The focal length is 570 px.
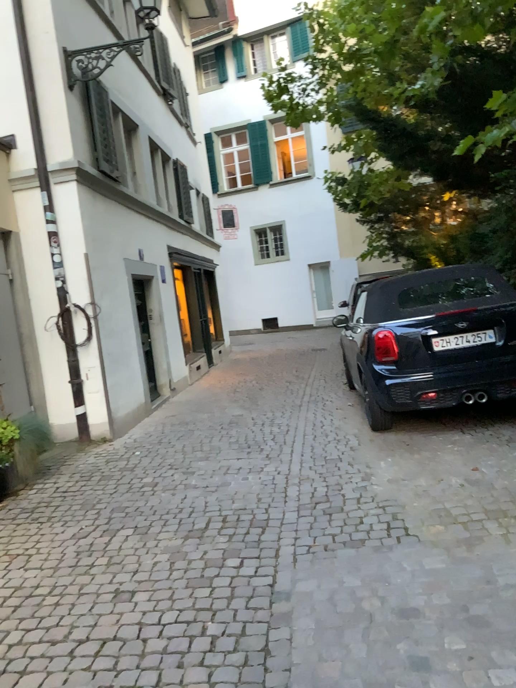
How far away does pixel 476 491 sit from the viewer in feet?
11.6

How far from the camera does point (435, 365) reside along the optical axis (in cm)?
495

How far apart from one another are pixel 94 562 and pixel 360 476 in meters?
1.91

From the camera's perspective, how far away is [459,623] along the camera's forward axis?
2.24 metres

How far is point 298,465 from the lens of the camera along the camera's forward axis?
459 cm

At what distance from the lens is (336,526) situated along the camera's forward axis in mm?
3320

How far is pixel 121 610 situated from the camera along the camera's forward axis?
8.73ft

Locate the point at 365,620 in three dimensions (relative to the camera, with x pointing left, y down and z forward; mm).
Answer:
(-443, 1159, 2342)

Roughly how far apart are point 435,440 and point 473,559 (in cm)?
198

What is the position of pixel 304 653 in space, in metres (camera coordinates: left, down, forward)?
(-0.18, 1.21, 2.20)

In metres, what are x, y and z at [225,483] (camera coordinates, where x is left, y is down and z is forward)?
(0.23, 1.11, 4.33)

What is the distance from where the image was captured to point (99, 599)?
278 cm

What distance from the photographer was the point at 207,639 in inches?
93.5

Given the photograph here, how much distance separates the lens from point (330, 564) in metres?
2.87

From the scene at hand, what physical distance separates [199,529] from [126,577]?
622 mm
